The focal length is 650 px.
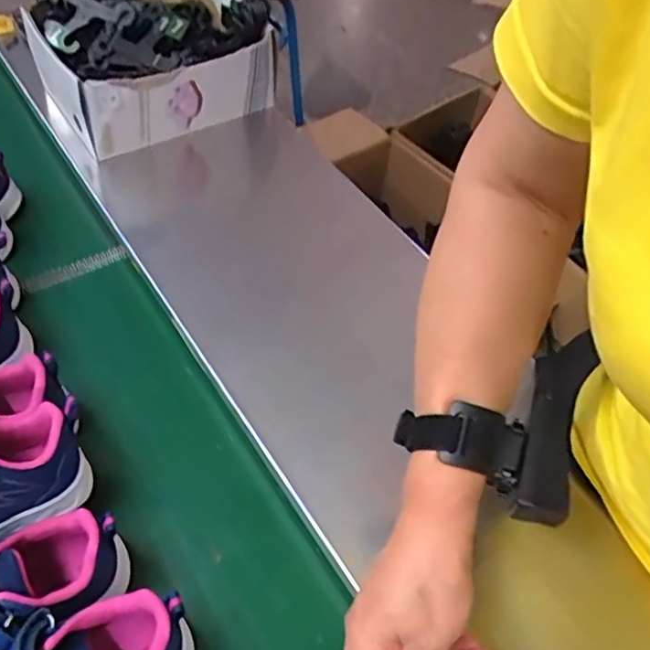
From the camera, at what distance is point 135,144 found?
698 millimetres

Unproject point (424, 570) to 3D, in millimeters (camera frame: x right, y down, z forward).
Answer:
(52, 130, 339)

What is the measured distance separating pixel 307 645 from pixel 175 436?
0.185 m

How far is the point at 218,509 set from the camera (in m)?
0.470

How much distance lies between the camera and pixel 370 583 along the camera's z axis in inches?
13.94

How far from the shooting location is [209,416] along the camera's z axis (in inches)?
20.23

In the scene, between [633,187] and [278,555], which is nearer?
[633,187]

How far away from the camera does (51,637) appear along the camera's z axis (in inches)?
13.09

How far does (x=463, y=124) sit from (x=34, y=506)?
153.4 centimetres

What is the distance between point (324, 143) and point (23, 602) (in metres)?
1.347

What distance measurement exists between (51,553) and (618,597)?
38.9 centimetres

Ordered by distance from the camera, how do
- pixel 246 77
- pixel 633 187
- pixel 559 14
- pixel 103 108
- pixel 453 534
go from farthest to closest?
pixel 246 77
pixel 103 108
pixel 453 534
pixel 559 14
pixel 633 187

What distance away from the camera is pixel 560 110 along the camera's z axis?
30.6 cm

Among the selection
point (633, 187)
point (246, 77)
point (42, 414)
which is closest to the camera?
point (633, 187)

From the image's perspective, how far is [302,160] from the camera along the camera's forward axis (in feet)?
4.890

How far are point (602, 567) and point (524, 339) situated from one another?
19.5 centimetres

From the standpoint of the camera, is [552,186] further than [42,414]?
No

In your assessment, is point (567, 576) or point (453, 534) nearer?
point (453, 534)

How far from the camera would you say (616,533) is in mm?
458

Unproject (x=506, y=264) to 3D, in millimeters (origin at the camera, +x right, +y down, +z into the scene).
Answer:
(99, -32, 374)

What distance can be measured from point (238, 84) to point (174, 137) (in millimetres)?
89

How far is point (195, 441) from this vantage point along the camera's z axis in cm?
49.7

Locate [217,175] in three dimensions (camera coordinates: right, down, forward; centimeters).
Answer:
(-12.8, -17.3, 77.2)
